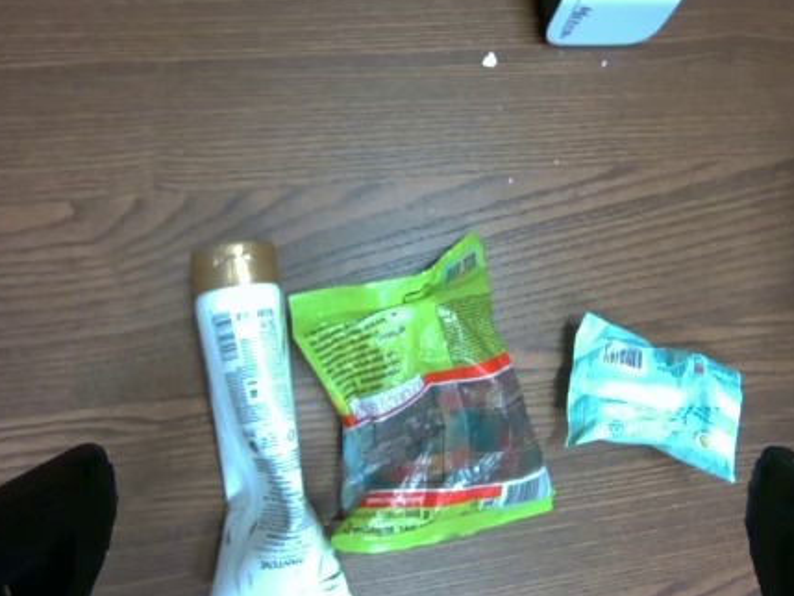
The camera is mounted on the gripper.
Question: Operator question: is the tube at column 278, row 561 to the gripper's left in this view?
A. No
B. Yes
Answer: B

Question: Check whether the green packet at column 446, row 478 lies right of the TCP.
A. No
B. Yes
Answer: B

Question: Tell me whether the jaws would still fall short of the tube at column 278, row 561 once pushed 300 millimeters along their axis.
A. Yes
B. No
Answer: B

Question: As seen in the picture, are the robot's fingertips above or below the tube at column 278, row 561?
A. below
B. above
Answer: B

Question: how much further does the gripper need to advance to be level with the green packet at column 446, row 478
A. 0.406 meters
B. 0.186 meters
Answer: B

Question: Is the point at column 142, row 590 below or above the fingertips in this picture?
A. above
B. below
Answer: B

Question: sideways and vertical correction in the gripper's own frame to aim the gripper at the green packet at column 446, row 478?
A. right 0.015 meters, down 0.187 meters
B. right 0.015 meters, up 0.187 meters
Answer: A

